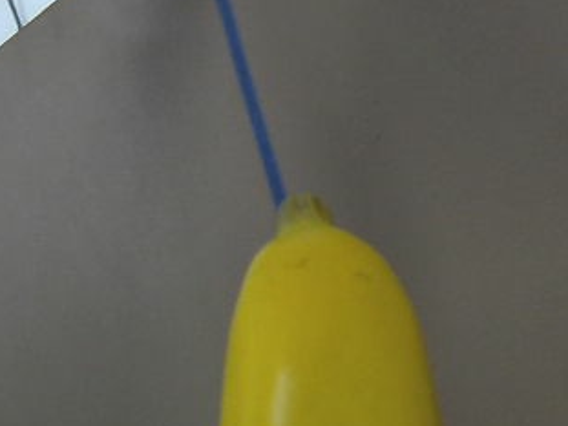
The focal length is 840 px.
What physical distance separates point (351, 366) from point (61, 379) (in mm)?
535

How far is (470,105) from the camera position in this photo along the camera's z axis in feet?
1.43

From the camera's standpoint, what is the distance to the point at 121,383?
579 millimetres

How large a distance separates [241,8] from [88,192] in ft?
0.59

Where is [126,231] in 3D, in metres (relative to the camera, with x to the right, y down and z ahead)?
(-0.109, 0.013, 0.583)

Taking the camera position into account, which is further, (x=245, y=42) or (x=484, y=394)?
(x=245, y=42)

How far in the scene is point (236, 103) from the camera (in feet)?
1.73

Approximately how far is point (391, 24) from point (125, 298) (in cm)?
26.2

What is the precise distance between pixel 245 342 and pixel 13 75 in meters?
0.59

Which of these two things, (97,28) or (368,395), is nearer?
(368,395)

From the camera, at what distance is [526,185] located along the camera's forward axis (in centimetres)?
41.5

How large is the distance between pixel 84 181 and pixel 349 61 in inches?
9.24

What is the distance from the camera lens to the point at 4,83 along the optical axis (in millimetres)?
676

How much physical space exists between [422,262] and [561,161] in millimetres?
88

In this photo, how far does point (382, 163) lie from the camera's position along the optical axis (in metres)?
0.46

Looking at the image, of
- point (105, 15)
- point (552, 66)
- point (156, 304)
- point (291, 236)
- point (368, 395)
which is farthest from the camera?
point (105, 15)

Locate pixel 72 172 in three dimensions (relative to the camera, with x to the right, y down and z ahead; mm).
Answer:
(-158, -30, 621)

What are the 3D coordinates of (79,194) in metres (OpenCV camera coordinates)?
(-0.150, -0.013, 0.614)

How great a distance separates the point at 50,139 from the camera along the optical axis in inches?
25.09

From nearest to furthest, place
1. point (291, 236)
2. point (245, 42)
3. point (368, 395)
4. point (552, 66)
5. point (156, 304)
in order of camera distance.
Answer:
point (368, 395) → point (291, 236) → point (552, 66) → point (245, 42) → point (156, 304)

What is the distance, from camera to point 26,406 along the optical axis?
2.107ft

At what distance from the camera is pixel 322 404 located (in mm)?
120
